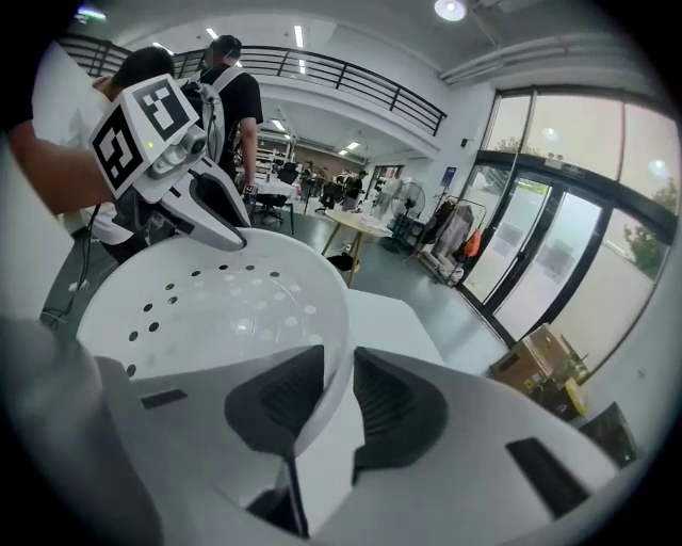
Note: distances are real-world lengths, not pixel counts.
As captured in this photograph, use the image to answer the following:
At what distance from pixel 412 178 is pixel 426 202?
1.149 m

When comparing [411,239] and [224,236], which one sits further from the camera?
[411,239]

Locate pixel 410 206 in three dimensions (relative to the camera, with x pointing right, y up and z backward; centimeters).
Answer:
(135.1, 123.9, -291.0)

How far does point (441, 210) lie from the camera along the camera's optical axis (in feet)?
8.341

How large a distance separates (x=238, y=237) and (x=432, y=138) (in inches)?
182.49

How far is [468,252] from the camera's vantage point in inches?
85.71

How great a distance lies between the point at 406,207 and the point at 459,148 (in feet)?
6.027

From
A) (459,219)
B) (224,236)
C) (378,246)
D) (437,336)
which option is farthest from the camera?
(378,246)

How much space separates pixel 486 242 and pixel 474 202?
0.898 m

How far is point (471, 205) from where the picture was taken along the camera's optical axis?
2.281 metres

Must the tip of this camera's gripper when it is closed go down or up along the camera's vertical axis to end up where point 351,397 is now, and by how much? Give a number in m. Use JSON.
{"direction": "down", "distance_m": 0.146}

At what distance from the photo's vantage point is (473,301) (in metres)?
2.316

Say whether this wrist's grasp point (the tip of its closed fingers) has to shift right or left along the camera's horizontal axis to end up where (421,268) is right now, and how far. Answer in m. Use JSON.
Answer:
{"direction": "right", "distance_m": 1.612}

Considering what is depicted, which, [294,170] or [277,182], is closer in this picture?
[277,182]

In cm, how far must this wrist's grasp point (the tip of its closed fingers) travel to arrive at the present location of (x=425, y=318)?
197.4

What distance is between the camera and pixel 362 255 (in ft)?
8.938

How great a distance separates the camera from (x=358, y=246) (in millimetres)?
1385

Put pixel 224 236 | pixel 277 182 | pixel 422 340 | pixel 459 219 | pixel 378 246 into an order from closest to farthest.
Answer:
pixel 224 236, pixel 422 340, pixel 277 182, pixel 459 219, pixel 378 246

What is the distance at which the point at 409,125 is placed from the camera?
8.758 ft

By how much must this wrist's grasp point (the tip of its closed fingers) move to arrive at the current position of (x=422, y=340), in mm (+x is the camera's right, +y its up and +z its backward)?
(209, -127, -254)

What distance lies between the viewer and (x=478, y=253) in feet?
7.730

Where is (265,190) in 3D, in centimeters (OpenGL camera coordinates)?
(-92.6, 95.7, -173.1)

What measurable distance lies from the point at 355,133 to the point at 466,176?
3102 mm

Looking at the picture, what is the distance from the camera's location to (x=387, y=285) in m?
2.107

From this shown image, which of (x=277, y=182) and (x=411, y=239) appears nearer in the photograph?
(x=277, y=182)

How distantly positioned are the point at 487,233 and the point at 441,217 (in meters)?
0.880

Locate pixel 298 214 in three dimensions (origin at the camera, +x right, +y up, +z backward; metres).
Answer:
(-1.077, 1.353, -3.814)
